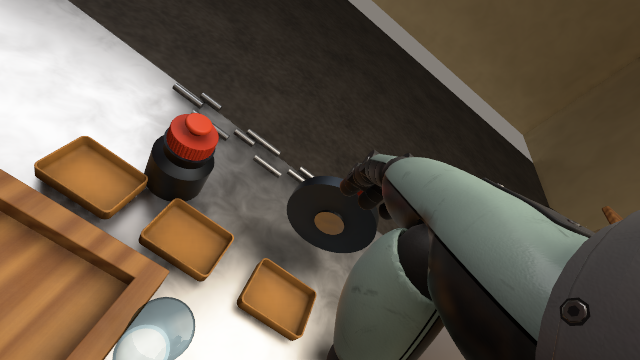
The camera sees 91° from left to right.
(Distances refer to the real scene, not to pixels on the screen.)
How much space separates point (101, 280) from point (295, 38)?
3.18 metres

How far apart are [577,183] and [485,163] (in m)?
1.54

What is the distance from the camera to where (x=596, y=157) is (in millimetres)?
4532

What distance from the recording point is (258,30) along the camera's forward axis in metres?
2.87

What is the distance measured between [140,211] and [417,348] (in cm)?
53.1

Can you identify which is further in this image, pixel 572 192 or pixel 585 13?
pixel 585 13

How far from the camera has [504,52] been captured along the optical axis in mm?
5567

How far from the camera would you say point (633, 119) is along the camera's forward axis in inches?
173.88

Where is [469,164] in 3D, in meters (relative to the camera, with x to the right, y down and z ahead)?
(1.819, -0.189, 3.868)

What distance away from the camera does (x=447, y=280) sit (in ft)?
0.23

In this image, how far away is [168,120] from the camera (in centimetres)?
64.6

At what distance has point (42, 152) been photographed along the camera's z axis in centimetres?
48.3

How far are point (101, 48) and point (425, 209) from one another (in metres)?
0.79

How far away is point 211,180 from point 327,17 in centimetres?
397.1

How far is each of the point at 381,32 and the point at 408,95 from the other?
151.5 centimetres

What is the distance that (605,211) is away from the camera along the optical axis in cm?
227.1

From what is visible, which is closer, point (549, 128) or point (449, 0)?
point (449, 0)

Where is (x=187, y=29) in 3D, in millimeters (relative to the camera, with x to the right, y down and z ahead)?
(-963, -1094, 2311)

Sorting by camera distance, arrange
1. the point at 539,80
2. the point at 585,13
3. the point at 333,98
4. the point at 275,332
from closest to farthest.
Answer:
the point at 275,332
the point at 333,98
the point at 585,13
the point at 539,80

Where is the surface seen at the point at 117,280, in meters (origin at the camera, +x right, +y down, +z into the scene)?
(-0.269, 0.134, 0.422)

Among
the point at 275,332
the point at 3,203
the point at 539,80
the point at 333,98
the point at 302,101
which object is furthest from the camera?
the point at 539,80

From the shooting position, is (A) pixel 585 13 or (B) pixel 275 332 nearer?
(B) pixel 275 332

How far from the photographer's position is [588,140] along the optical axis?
15.896 ft
